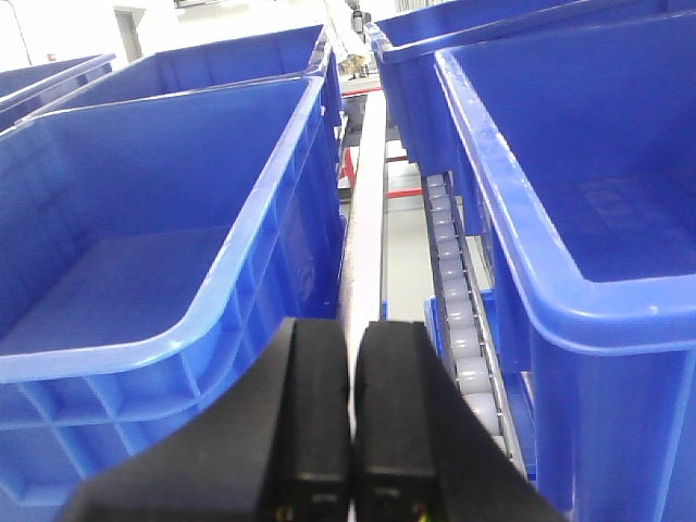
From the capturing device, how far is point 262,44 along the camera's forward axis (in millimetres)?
948

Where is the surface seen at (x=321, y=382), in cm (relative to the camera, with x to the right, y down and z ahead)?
(-0.3, 2.6, 9.6)

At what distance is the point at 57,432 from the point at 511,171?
0.236 meters

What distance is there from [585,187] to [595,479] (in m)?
0.433

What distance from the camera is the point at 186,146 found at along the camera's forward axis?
1.942 feet

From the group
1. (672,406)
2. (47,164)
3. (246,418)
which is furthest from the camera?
(47,164)

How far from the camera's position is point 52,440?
23.4cm

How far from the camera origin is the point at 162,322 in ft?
1.698

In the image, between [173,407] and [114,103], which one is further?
[114,103]

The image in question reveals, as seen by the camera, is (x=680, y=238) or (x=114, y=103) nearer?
(x=680, y=238)

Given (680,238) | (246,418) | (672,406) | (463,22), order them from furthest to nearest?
(463,22), (680,238), (672,406), (246,418)

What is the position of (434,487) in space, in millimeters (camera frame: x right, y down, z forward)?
(13, 33, 71)

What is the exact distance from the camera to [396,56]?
0.587 meters

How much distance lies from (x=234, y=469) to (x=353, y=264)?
0.462m

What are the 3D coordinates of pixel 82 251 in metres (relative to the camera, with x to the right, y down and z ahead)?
(-0.295, 0.017, 0.629)

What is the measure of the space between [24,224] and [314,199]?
321 millimetres

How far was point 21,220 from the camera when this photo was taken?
0.561 m

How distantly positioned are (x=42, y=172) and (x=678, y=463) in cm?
60.3

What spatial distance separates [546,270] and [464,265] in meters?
0.363

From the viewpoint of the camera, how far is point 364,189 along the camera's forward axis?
0.690 meters

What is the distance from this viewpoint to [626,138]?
574mm

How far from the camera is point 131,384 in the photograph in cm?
20.9
